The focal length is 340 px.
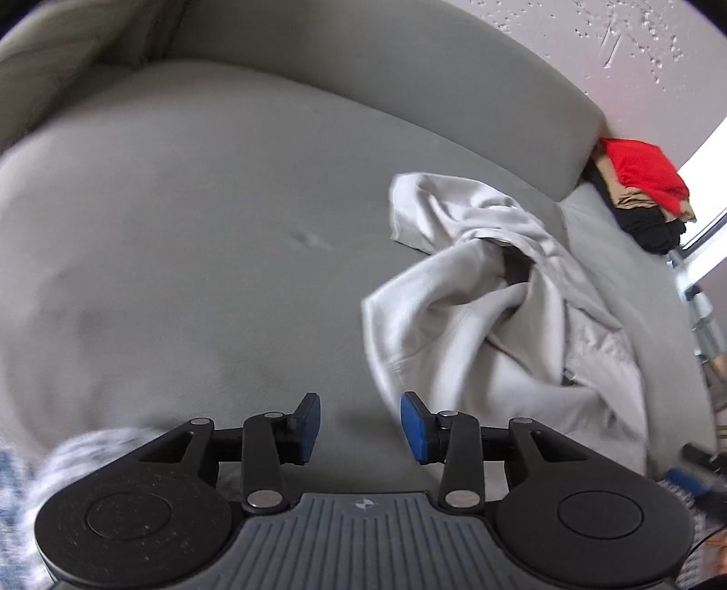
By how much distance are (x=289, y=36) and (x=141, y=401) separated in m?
0.570

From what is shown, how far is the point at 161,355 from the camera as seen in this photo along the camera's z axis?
0.527 feet

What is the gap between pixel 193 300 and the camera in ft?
0.616

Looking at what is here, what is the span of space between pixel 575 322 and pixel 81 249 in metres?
0.422

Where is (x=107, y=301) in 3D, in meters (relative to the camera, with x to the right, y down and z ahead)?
(-0.155, -0.013, 0.162)

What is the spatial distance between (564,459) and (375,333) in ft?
0.416

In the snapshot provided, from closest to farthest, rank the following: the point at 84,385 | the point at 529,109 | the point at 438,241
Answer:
the point at 84,385 → the point at 438,241 → the point at 529,109

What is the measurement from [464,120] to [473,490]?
1.931 feet

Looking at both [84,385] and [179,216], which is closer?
[84,385]

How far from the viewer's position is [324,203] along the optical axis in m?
0.287

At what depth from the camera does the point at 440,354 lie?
20.2 centimetres

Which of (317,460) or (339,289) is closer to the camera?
(317,460)

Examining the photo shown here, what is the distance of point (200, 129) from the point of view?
28.8 centimetres

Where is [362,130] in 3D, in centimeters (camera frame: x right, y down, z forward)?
(-0.5, -25.2, 39.4)

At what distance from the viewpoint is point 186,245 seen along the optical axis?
20.8 cm

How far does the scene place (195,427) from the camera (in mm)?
90

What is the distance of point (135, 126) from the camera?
0.845 ft

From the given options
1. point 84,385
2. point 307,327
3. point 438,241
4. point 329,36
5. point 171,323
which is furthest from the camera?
point 329,36

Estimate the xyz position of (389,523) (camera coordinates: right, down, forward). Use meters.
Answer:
(0.004, 0.037, 0.054)

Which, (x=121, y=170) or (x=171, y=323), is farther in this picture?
(x=121, y=170)

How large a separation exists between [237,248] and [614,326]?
0.375 metres

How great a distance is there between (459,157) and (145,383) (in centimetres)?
49.6

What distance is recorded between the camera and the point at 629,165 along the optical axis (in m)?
0.465
